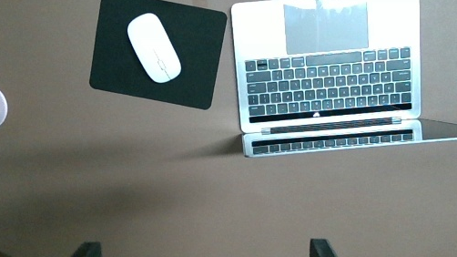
If you covered the right half of this photo with your hand, would most of the laptop still be visible? Return JSON.
Answer: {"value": "no"}
Suppose a tracker confused the two and placed the mouse at the laptop's location. In the image, is its error toward the left or right? Return JSON.
Answer: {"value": "right"}
If the mouse is the target, which direction of camera turn would worsen the aim, left or right? Return JSON.
Answer: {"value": "right"}
